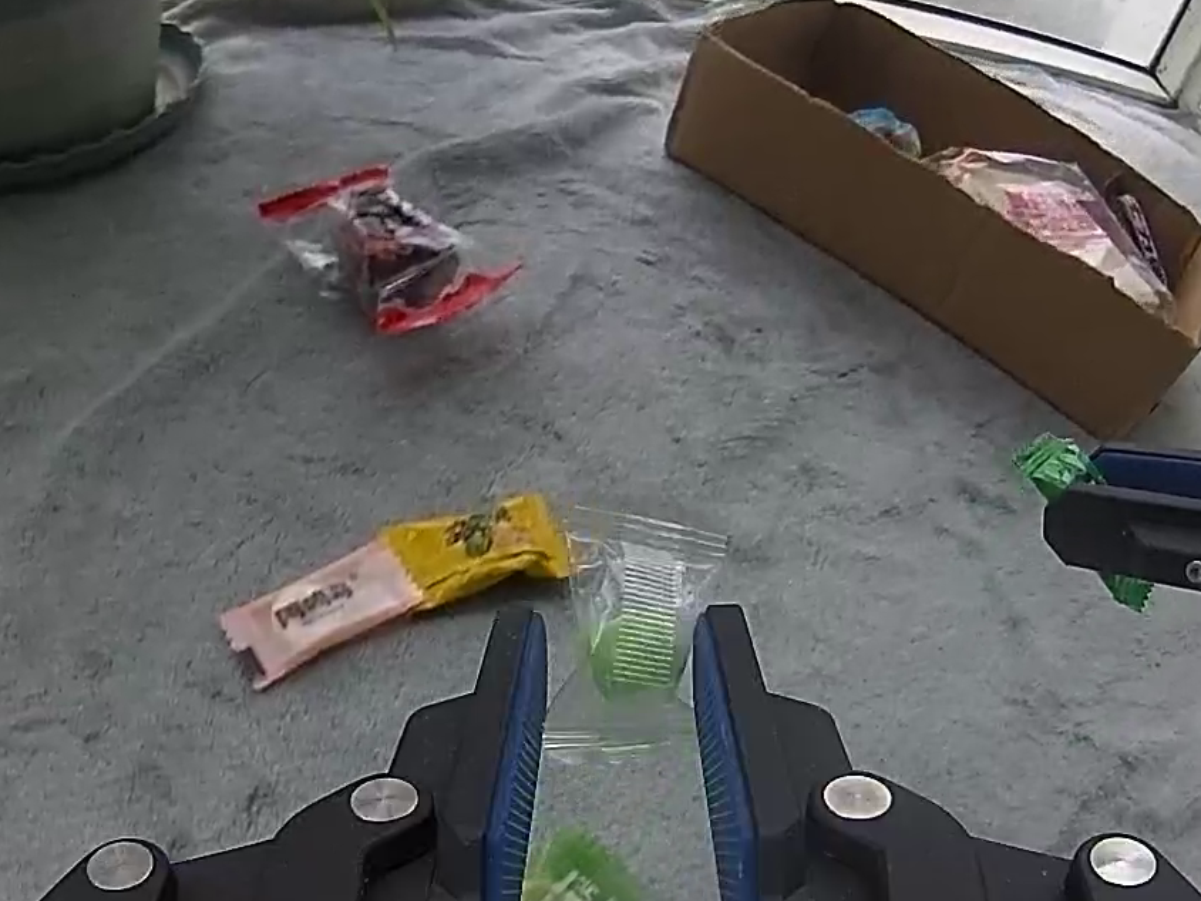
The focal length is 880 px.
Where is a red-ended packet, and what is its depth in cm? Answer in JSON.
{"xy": [370, 246], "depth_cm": 25.9}
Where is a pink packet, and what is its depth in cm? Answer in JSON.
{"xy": [355, 594], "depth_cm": 20.1}
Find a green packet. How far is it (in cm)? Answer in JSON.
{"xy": [577, 896], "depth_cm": 16.4}
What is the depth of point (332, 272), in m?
0.277
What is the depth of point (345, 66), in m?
0.388
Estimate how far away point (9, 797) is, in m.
0.144
